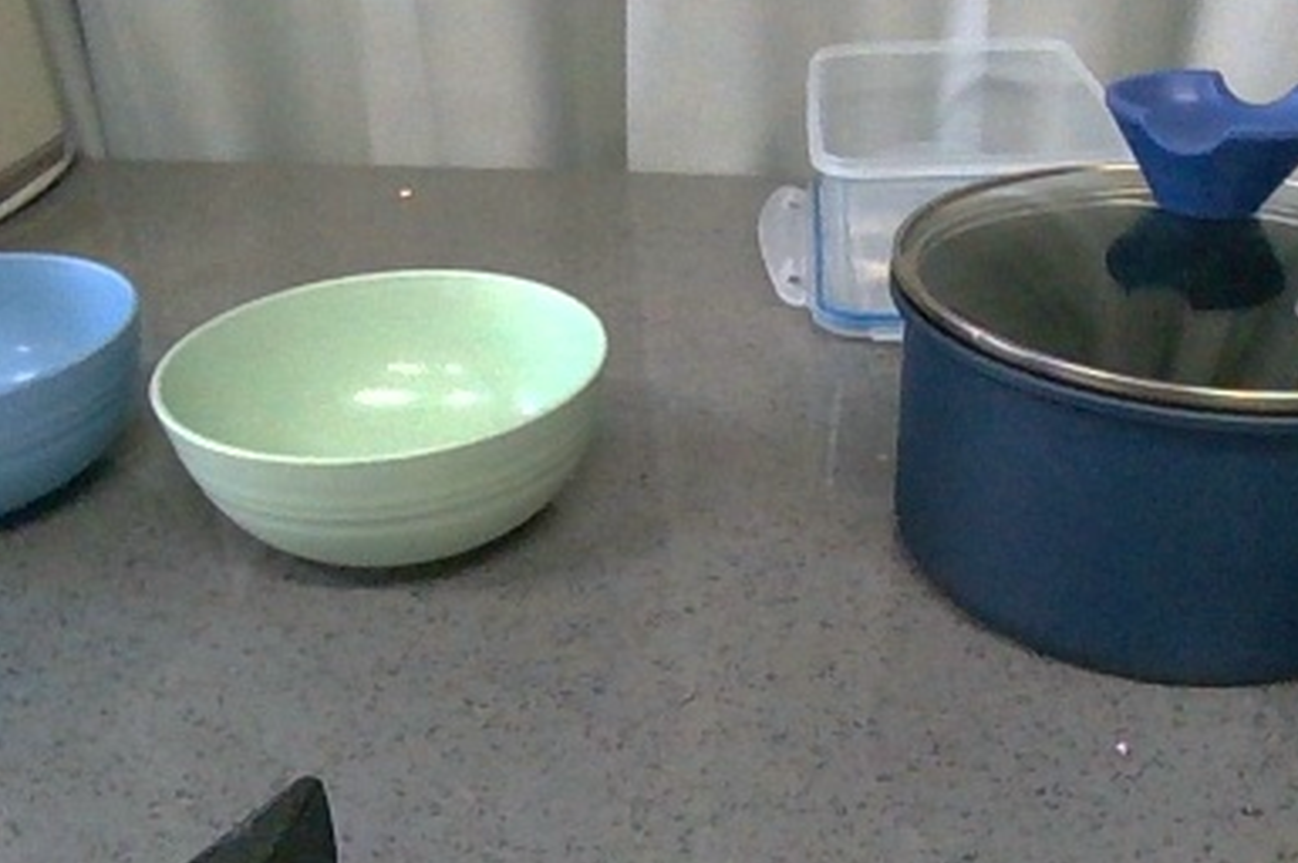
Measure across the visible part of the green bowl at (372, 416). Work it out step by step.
True size ≈ 12.7 cm
Opposite edges: (160, 418), (595, 418)
Size in the image = 595 - 160 = 435 px
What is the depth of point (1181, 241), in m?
0.38
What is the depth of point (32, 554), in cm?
41.8
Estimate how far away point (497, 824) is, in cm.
31.9
